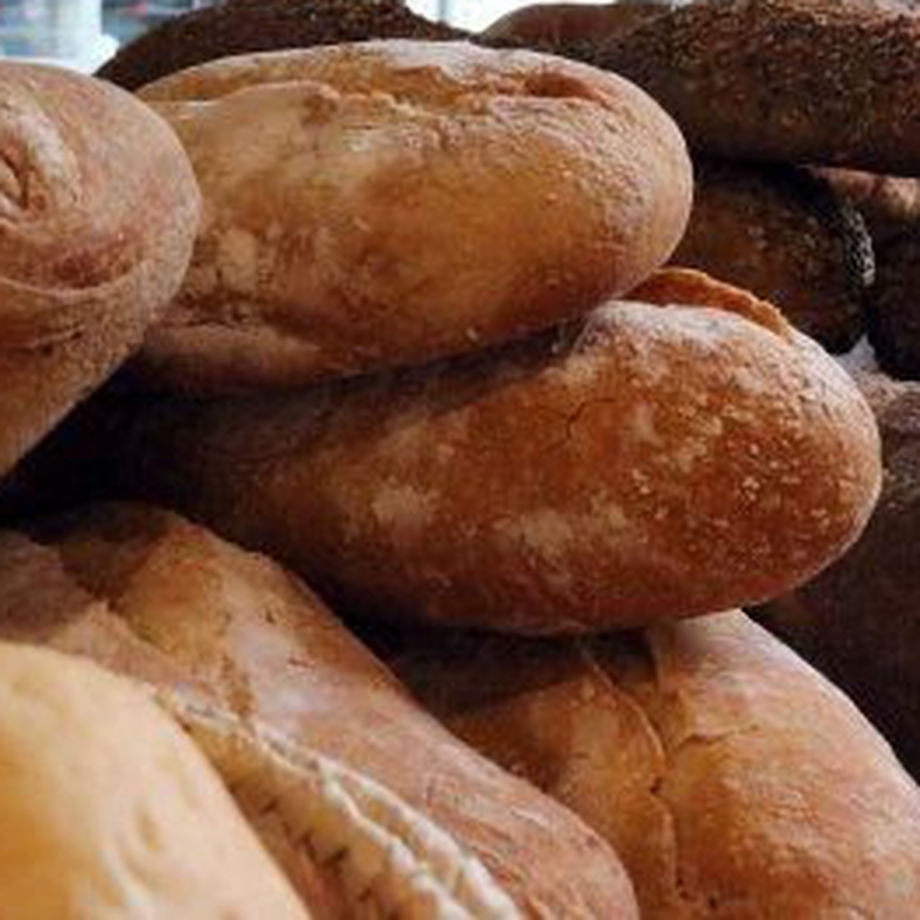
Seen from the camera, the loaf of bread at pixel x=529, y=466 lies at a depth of 93.4 cm.
